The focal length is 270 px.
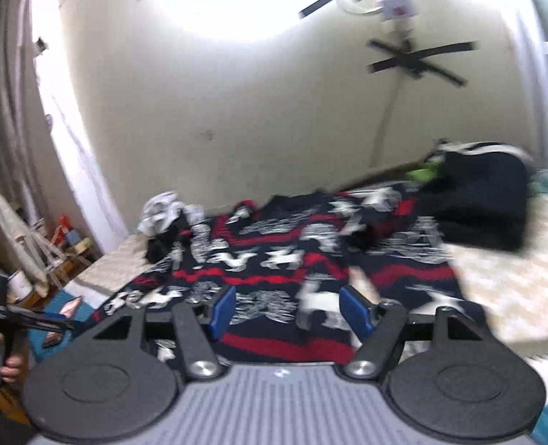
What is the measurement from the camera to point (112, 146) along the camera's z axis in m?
0.816

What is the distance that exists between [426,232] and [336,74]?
1.222 ft

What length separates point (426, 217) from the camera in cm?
31.2

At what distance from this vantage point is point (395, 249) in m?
0.321

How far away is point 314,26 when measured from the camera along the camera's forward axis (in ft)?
1.450

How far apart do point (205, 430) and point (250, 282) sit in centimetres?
34.8

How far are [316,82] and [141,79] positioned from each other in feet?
1.699

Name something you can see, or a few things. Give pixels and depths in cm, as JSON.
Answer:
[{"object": "dark folded garment", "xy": [485, 202], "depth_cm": 22.8}]

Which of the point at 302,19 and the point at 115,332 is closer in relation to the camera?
the point at 115,332

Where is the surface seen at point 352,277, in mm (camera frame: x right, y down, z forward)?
(96, 67, 313)

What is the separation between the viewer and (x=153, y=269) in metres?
0.540

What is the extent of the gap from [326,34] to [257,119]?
0.837ft

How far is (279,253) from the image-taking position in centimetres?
43.0

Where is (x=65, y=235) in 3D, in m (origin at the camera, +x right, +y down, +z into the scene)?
(-0.834, 0.050, 0.827)

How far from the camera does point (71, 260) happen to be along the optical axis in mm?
801

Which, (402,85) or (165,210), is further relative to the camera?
(165,210)

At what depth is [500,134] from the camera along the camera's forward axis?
1.290 ft

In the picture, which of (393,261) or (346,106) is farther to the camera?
(346,106)
